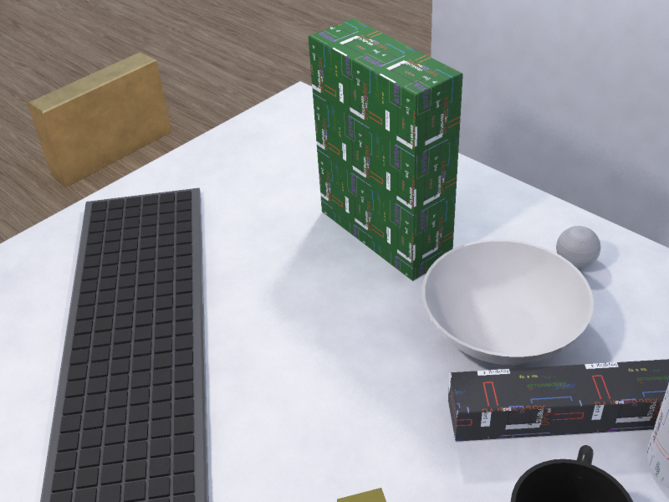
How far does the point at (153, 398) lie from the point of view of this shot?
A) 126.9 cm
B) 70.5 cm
B
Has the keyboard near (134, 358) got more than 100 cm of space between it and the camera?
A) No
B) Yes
A
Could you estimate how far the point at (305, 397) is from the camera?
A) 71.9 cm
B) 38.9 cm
A
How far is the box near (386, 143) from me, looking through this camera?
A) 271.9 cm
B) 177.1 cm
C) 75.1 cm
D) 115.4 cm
C
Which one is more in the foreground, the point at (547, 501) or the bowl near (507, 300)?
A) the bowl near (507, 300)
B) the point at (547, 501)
B
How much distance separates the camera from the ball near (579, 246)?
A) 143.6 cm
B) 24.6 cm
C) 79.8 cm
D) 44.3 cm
C
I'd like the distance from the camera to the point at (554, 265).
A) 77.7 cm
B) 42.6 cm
A
